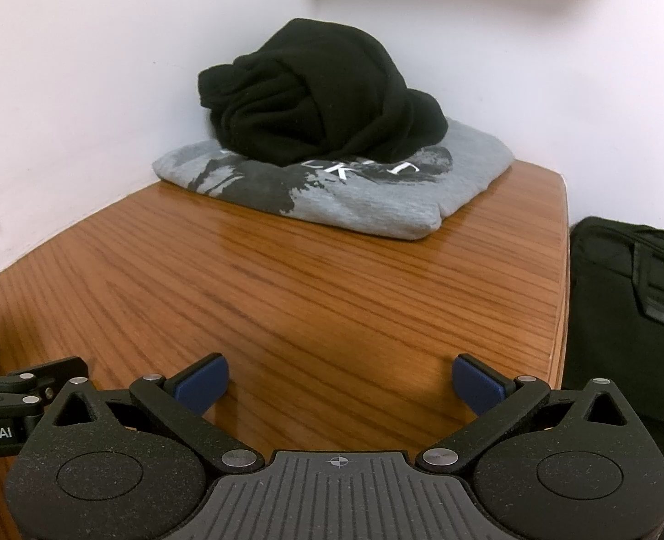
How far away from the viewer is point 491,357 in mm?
143

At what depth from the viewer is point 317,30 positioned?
303 millimetres

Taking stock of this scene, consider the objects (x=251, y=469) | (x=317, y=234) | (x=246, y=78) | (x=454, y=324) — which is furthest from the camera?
(x=246, y=78)

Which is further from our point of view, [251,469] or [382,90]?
[382,90]

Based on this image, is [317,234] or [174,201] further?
[174,201]

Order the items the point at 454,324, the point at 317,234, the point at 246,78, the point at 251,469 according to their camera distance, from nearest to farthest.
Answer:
the point at 251,469, the point at 454,324, the point at 317,234, the point at 246,78

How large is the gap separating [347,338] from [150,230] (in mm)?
188

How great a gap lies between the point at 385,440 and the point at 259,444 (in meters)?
0.047

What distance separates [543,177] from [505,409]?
38.9 centimetres

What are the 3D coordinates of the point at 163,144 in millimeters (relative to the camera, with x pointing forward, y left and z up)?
(325, 184, 138)

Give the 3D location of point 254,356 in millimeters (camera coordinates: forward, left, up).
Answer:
(148, 35, -39)

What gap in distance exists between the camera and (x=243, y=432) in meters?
0.117

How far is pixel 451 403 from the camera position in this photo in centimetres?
12.5

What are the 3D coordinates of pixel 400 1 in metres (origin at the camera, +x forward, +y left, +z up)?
(0.357, -0.091, 0.372)

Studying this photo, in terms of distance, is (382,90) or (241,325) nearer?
(241,325)

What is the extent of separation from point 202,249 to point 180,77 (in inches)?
9.11

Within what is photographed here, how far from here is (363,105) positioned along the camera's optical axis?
0.871ft

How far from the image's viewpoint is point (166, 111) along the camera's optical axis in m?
0.312

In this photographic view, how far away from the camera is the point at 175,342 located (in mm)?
153

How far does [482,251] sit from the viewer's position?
21.5cm

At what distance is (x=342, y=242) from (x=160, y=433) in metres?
0.174

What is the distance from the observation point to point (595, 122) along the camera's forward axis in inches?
11.84

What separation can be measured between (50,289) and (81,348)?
0.084 meters
